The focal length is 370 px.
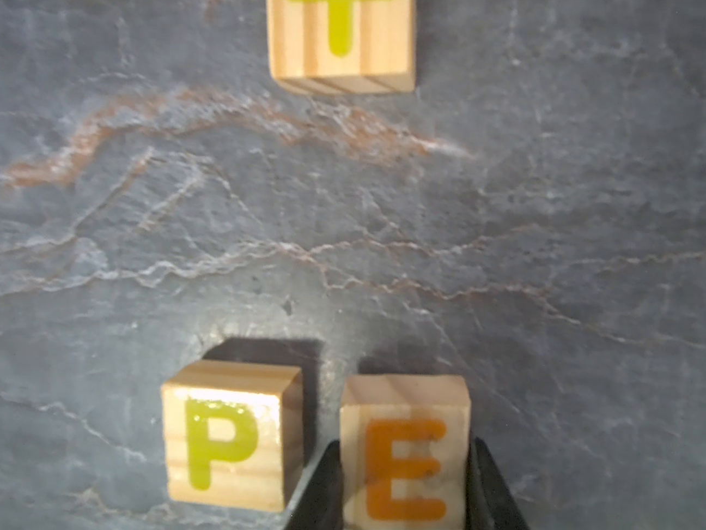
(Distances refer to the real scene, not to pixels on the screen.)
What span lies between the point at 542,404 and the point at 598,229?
0.140 ft

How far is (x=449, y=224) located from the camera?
0.087 m

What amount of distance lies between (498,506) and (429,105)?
8.2 cm

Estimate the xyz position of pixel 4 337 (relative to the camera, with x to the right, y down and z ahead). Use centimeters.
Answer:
(-9.8, 1.9, 11.9)

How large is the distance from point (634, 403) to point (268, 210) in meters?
0.102

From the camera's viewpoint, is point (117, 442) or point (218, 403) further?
point (117, 442)

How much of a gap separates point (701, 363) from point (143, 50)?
0.153m

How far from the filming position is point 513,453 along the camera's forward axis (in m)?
0.092

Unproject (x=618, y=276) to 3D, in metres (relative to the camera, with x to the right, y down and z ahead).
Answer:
(0.063, 0.002, 0.080)

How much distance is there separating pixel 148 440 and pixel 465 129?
0.387 ft

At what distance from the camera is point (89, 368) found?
0.115m

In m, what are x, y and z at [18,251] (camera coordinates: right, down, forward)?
(-0.091, -0.004, 0.113)

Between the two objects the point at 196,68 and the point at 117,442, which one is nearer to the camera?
the point at 196,68

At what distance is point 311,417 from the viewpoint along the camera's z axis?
102 mm

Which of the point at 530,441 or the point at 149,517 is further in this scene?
the point at 149,517

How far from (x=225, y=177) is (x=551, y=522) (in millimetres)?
119

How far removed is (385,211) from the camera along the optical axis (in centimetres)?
8.9

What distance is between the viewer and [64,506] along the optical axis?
125 millimetres

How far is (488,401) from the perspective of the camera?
3.60 inches

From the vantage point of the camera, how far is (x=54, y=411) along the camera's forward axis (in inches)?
4.70

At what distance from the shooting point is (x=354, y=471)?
0.282 feet
